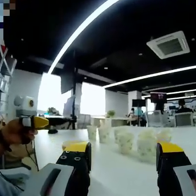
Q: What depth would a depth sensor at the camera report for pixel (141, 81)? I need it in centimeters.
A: around 517 centimeters
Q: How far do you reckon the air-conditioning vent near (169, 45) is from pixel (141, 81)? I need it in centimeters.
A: around 356 centimeters
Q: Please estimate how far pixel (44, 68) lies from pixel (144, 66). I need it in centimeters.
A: around 463 centimeters
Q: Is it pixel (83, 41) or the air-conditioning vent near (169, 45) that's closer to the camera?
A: the air-conditioning vent near (169, 45)
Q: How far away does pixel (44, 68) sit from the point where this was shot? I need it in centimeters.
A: around 454 centimeters
